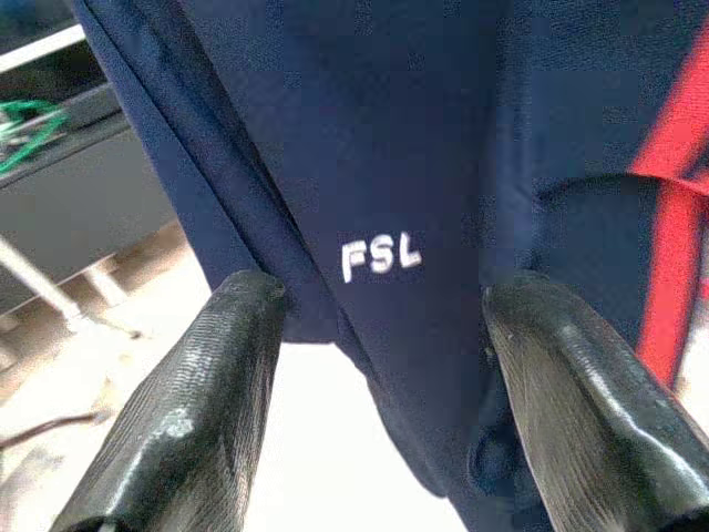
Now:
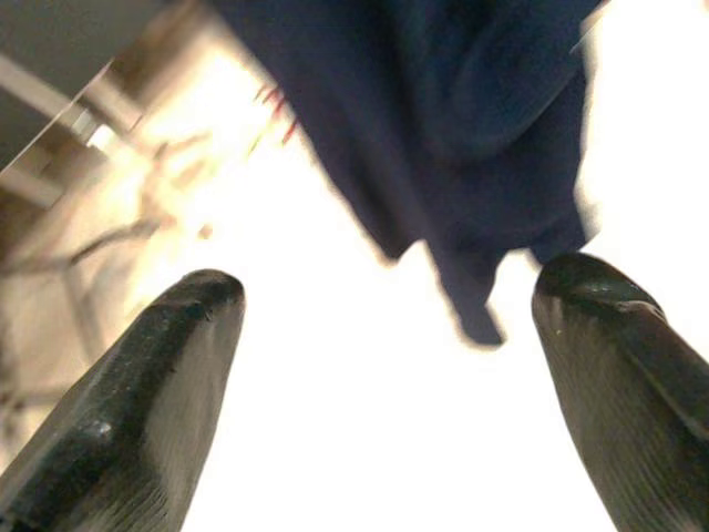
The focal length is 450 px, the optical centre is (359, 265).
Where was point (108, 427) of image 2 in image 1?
on the gripper
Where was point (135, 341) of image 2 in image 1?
on the gripper
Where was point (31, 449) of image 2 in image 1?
on the gripper
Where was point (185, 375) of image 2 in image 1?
on the gripper
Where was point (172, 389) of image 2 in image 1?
on the gripper
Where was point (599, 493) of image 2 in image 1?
on the gripper
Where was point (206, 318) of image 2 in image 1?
on the gripper
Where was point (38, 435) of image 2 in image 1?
on the gripper
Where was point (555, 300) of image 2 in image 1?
on the gripper
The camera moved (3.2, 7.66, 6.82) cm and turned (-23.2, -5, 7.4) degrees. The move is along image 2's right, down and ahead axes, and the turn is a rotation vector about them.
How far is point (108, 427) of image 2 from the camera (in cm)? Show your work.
Match in image 1: it moves with the camera, so can't triangulate
Depth by eye ≈ 5.6 cm
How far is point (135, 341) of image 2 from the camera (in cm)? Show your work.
Match in image 1: it moves with the camera, so can't triangulate
Depth by eye ≈ 6.6 cm
